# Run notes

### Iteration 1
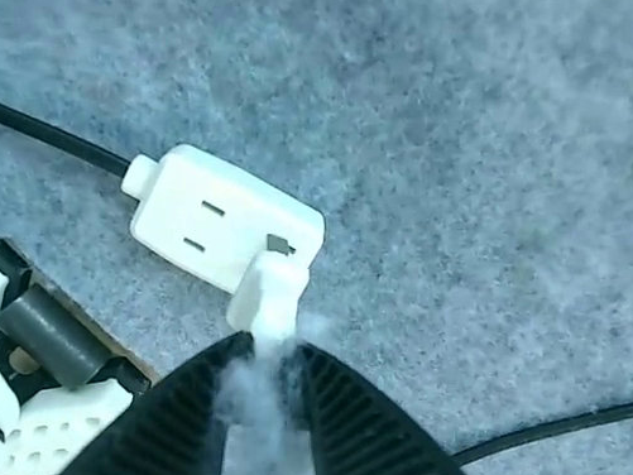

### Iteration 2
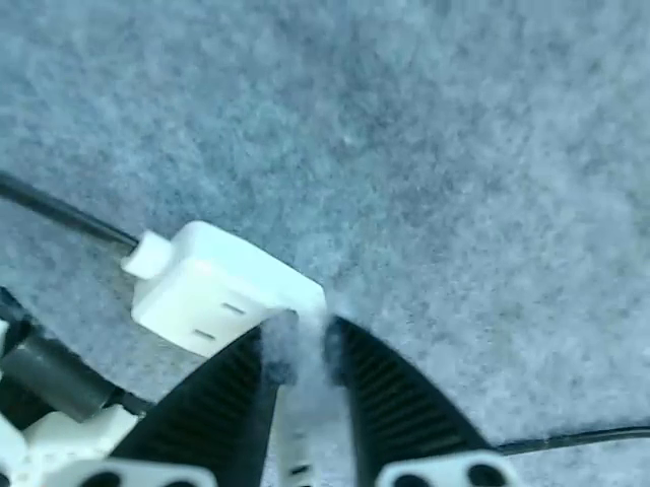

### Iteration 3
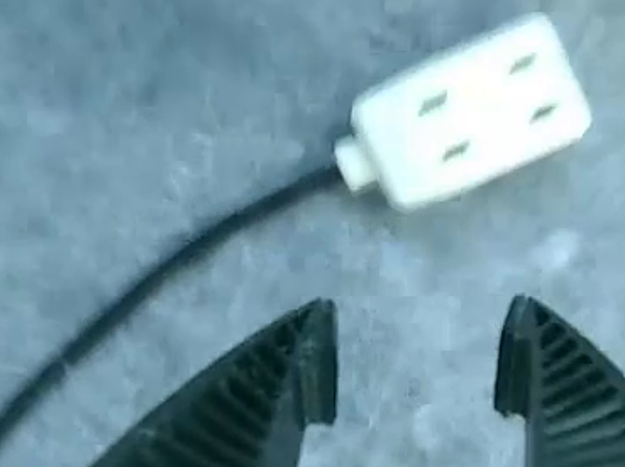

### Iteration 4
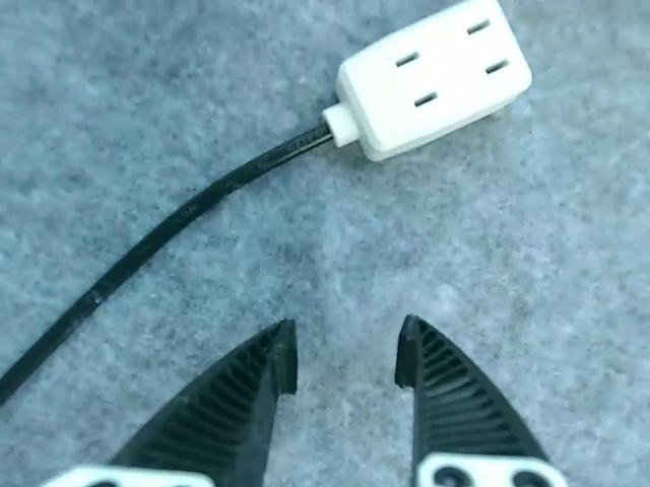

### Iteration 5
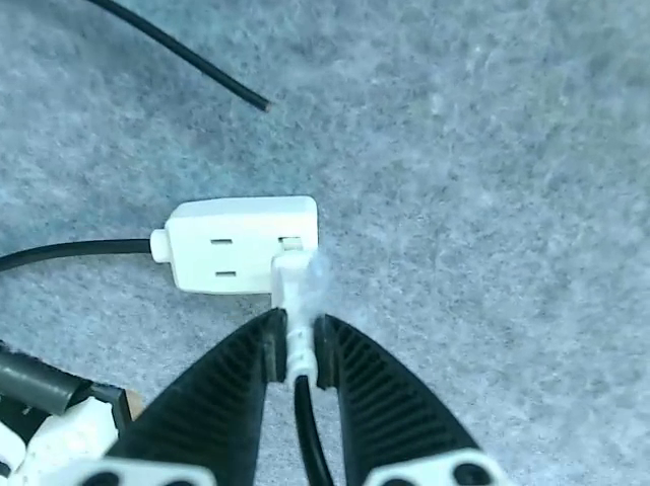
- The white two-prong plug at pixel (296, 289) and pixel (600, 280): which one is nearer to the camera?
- The white two-prong plug at pixel (296, 289)
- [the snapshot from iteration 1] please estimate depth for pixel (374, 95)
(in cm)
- Approximately 15.8 cm
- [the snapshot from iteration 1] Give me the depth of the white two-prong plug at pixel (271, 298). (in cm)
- Approximately 12.4 cm
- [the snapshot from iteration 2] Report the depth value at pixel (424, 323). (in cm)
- Approximately 14.8 cm
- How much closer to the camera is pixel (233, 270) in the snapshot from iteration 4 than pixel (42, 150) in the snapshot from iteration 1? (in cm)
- 3.3 cm
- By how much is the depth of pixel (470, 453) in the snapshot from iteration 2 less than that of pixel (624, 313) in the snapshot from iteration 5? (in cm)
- 10.2 cm
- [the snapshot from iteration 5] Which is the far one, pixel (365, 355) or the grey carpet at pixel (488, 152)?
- The grey carpet at pixel (488, 152)
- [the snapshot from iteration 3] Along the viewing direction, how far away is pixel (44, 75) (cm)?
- Approximately 18.1 cm
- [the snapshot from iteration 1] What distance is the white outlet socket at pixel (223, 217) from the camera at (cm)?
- Approximately 15.3 cm
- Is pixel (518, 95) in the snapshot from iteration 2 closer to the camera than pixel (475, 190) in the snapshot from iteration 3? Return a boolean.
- True
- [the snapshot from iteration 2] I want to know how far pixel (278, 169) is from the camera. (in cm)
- Approximately 12.1 cm
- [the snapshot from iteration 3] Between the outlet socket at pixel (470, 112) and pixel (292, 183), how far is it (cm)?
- Approximately 4.6 cm
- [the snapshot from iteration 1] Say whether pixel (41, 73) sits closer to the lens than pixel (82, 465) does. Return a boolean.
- False
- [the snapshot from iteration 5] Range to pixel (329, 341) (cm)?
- Approximately 11.7 cm
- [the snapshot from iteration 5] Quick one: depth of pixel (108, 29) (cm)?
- Approximately 13.1 cm
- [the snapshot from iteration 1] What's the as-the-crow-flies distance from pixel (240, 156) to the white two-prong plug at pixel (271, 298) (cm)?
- Approximately 5.6 cm
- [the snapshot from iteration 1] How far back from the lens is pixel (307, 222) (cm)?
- Approximately 15.5 cm
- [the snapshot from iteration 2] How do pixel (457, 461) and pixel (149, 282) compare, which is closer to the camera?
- Pixel (457, 461)
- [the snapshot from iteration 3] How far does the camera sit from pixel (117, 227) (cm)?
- Approximately 18.5 cm
